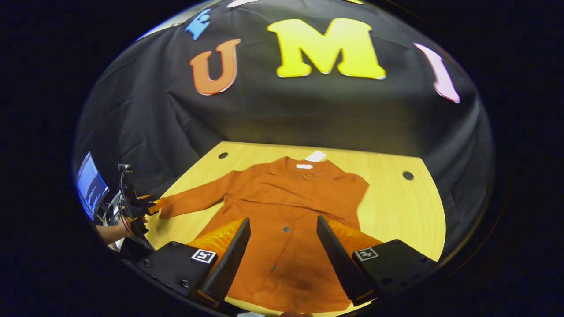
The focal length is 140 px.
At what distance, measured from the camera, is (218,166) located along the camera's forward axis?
24.11 inches

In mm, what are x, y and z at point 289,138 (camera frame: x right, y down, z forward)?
(32, -125, 634)

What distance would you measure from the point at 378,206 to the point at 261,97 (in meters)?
0.594

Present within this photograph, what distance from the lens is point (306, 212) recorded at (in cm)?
35.5

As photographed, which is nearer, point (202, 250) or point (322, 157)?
point (202, 250)

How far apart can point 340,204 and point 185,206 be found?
1.685ft

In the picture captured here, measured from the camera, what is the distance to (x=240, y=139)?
0.745m

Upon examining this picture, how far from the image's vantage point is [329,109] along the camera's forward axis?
1.491 ft

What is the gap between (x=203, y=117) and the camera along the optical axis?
0.656 m

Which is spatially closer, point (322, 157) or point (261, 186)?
point (261, 186)

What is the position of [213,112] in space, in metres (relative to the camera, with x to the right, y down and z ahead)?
(-0.353, -0.284, 0.613)

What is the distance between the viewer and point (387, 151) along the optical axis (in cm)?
49.8

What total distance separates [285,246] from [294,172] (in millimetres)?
295

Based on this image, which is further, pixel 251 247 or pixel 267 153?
pixel 267 153

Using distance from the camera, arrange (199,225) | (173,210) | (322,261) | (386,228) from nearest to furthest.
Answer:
(322,261) → (386,228) → (199,225) → (173,210)

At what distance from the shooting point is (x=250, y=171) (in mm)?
540

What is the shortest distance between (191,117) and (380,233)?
3.418ft

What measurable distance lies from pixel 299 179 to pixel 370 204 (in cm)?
25.1

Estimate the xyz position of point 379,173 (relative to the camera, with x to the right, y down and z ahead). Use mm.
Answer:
(362, 49, 442)

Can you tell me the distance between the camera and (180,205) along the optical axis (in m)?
0.396

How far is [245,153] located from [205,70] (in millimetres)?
519

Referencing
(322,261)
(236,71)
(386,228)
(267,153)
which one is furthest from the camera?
(267,153)

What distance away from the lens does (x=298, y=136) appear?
0.607 meters
